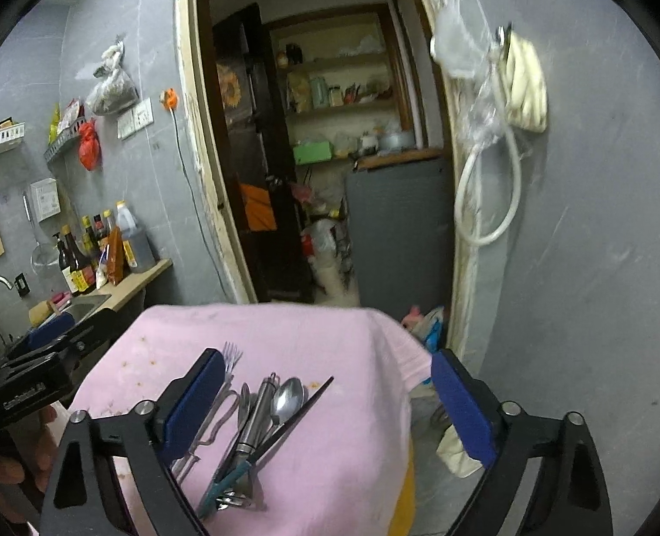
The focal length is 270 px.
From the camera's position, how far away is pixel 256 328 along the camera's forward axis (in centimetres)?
38.6

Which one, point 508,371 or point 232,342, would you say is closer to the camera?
point 232,342

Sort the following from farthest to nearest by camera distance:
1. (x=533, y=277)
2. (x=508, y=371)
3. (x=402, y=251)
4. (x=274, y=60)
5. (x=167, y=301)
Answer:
(x=274, y=60)
(x=402, y=251)
(x=167, y=301)
(x=508, y=371)
(x=533, y=277)

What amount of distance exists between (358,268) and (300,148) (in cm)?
100.9

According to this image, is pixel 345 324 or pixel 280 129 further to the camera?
pixel 280 129

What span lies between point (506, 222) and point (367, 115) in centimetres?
152.2

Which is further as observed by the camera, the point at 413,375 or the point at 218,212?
the point at 218,212

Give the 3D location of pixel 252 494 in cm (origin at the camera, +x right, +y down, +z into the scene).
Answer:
(-6.7, 19.9, 16.5)

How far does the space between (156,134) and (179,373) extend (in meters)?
0.70

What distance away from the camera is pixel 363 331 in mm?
356

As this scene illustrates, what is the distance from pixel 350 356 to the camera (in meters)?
0.32

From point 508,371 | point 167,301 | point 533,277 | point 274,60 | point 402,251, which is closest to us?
point 533,277

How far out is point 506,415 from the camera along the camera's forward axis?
2.36 inches

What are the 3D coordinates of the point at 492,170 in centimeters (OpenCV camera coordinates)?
(40.7, -25.0, 55.2)

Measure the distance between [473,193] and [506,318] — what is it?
1.217 ft

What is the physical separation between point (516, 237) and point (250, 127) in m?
1.39

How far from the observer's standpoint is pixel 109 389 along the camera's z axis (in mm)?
282

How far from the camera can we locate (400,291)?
3.800 ft

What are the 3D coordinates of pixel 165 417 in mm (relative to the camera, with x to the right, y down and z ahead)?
(-49, 44, 60)

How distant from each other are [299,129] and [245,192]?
70.3 centimetres

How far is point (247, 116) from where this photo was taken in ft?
4.25

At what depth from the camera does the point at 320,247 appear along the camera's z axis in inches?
64.67

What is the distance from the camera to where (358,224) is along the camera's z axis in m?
1.04
